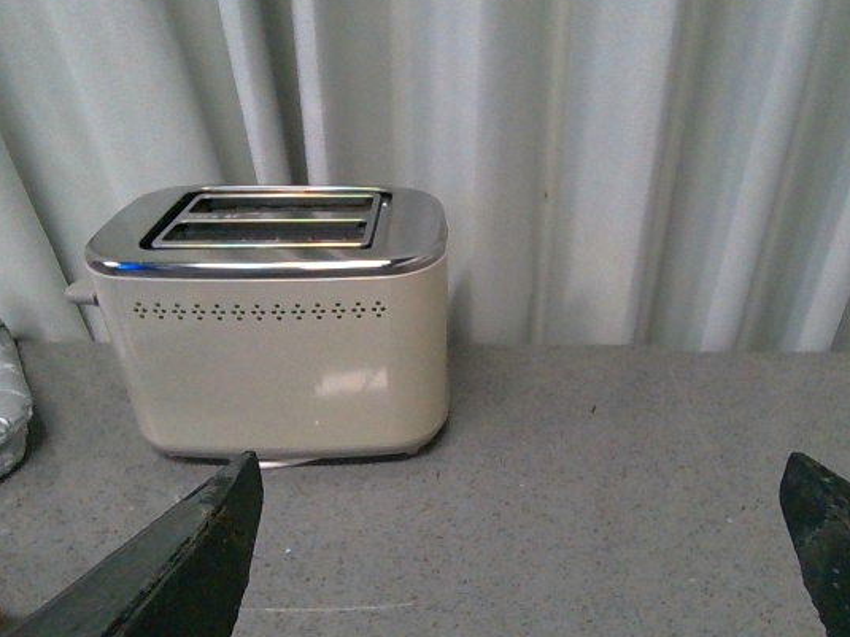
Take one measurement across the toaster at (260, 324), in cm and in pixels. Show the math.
True size ≈ 23.9 cm
Opposite edges: (105, 324), (445, 324)
Size in pixels = 445 - 105 = 340 px
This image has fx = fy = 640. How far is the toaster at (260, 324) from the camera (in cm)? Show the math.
Distance from the camera = focal length · true size / size in pixels = 640 · 23.9 / 340 = 45.0 cm
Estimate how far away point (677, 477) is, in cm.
50.1
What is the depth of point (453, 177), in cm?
61.2
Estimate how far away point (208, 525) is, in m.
0.080
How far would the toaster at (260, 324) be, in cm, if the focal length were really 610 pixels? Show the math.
Distance from the camera = focal length · true size / size in pixels = 610 · 23.9 / 340 = 42.9 cm
